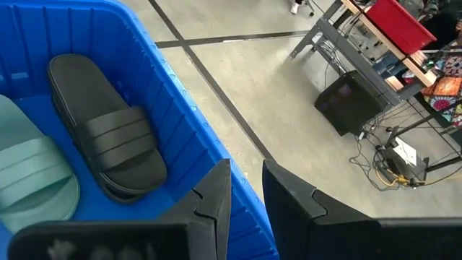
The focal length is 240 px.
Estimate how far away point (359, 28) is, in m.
2.582
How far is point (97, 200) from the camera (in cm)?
38.6
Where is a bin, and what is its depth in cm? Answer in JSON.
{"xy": [94, 29], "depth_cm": 40.5}
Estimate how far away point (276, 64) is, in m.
2.806
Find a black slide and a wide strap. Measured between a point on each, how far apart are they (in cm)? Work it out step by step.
Black slide: pixel (108, 126), depth ~ 35.7 cm
Wide strap: pixel (34, 166), depth ~ 34.6 cm
Offset in the image plane ~ 12.2 cm
Depth offset = 35.7 - 34.6 = 1.1 cm
Straight-line distance = sqrt(offset in the image plane**2 + depth offset**2) = sqrt(12.2**2 + 1.1**2) = 12.2 cm
